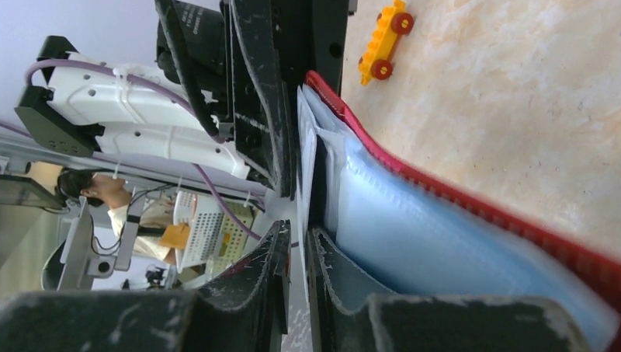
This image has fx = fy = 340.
For the spot at pixel (240, 276) versus the spot at pixel (421, 161), closer to the camera is the spot at pixel (240, 276).
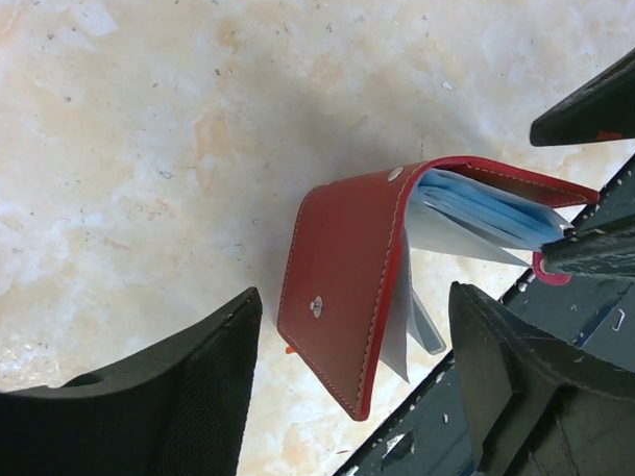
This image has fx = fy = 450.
For the spot at pixel (464, 455) versus the spot at pixel (612, 240), closer to the camera is the spot at pixel (612, 240).
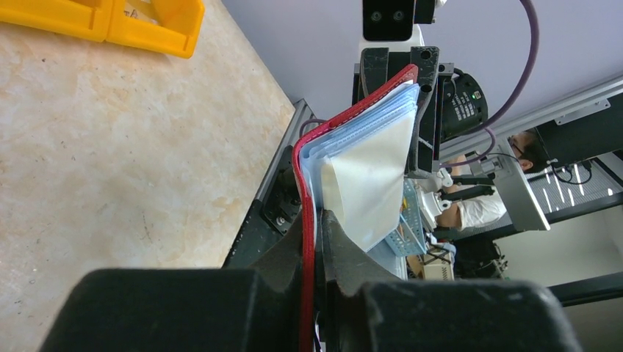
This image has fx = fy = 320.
For the spot at pixel (518, 190) versus the spot at pixel (195, 184), closer to the camera is the spot at pixel (195, 184).
